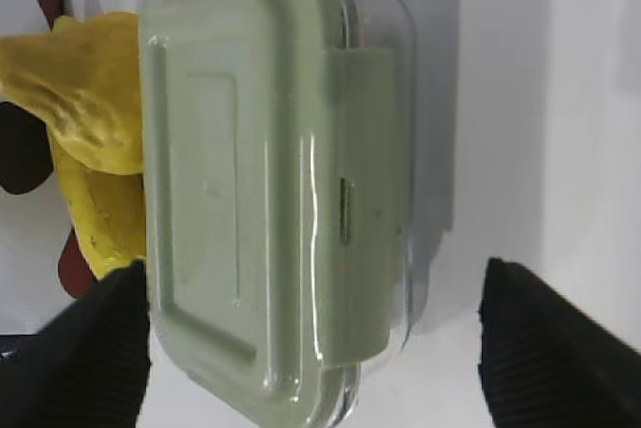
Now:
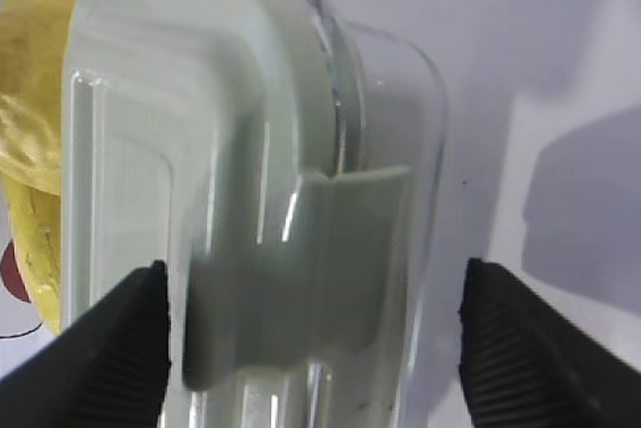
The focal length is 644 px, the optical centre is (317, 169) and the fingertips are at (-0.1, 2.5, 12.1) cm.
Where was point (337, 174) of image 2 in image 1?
[346, 48]
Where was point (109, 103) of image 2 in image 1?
[180, 53]
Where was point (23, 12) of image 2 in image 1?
[86, 27]
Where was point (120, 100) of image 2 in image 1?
[189, 47]
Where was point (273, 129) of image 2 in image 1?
[303, 27]
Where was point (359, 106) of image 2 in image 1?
[356, 9]
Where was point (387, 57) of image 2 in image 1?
[372, 4]
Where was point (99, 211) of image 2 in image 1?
[178, 134]
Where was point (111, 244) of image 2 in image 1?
[190, 154]
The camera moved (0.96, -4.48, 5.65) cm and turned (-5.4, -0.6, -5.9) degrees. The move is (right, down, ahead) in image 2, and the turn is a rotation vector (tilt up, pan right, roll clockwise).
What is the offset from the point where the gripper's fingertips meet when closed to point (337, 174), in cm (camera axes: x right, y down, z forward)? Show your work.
Match in image 1: (346, 48)
Lens distortion: small
Corrected for the turn = (346, 48) rotated by (5.4, 0.6, 5.9) degrees = (369, -12)
Parallax in y = -12 - 174 = -186 px
Pixels from centre = -12 - 169 = -181 px
Depth = (focal length * move down - pixels from centre * move ahead) / parallax = (644 * (-4.48) - (-181) * 5.65) / (-186) = (-2885.12 - (-1022.65)) / (-186) = -1862.47 / (-186) = 10.0 cm
Right of the camera = (x - centre x) * depth / focal length = (337 - 317) * 10.0 / 644 = 0.3 cm
Down from the camera = (y - centre y) * depth / focal length = (174 - 169) * 10.0 / 644 = 0.1 cm
From the fingertips = (right, down, depth) - fingertips = (0.3, 0.1, 10.0) - (-0.1, 2.5, 12.1) = (0.4, -2.4, -2.1) cm
Between the fingers? no
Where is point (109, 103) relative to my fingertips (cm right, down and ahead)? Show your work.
Match in image 1: (180, 53)
Lens distortion: small
Corrected for the turn = (180, 53) rotated by (5.4, 0.6, 5.9) degrees = (200, -24)
Parallax in y = -24 - 103 = -127 px
Pixels from centre = -24 - 169 = -193 px
Depth = (focal length * move down - pixels from centre * move ahead) / parallax = (644 * (-4.48) - (-193) * 5.65) / (-127) = (-2885.12 - (-1090.45)) / (-127) = -1794.67 / (-127) = 14.1 cm
Right of the camera = (x - centre x) * depth / focal length = (109 - 317) * 14.1 / 644 = -4.6 cm
Down from the camera = (y - centre y) * depth / focal length = (103 - 169) * 14.1 / 644 = -1.4 cm
From the fingertips = (right, down, depth) - fingertips = (-4.6, -1.4, 14.1) - (-0.1, 2.5, 12.1) = (-4.5, -3.9, 2.0) cm
Between the fingers? no
